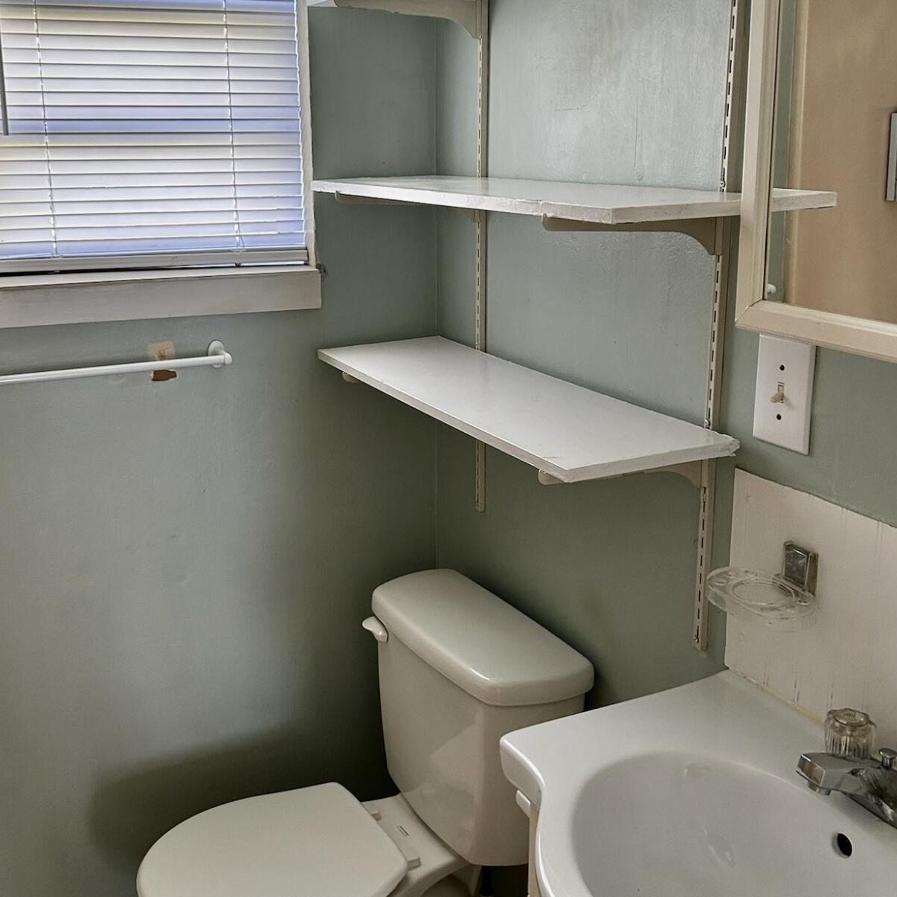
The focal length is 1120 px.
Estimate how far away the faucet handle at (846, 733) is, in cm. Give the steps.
Edge pixels: (824, 733), (876, 733)
True size ≈ 5.7 cm
Size in pixels = 876 - 824 = 52 px
Depth = focal length × true size / size in pixels = 1120 × 5.7 / 52 = 122.8 cm
